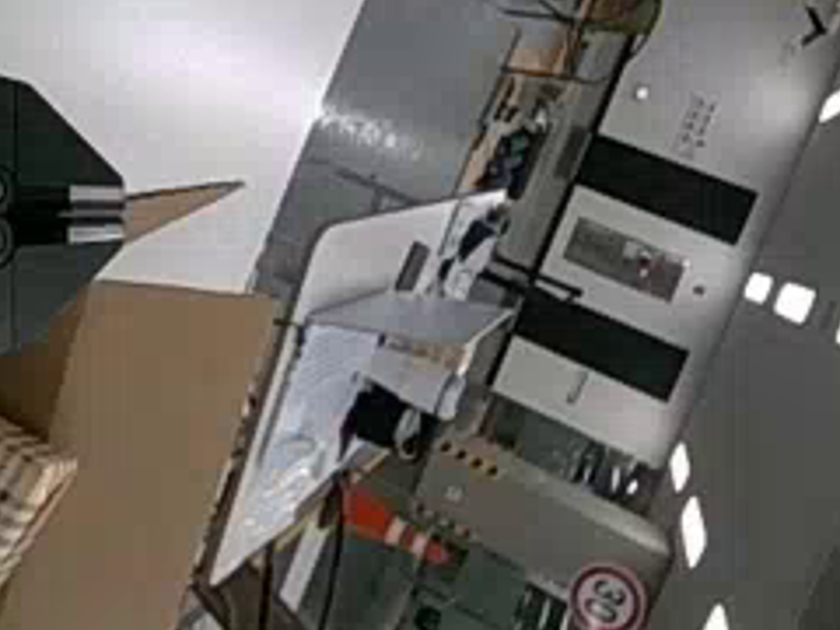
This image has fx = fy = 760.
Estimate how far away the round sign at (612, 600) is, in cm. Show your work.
Real span ~ 43.4 cm
Edges: (572, 600), (645, 600)
Span in pixels = 645 - 572 = 73 px
Depth = focal length * real span / span in pixels = 760 * 43.4 / 73 = 451.8 cm
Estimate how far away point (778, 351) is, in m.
6.868
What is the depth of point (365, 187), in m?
3.118
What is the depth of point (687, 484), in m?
8.240
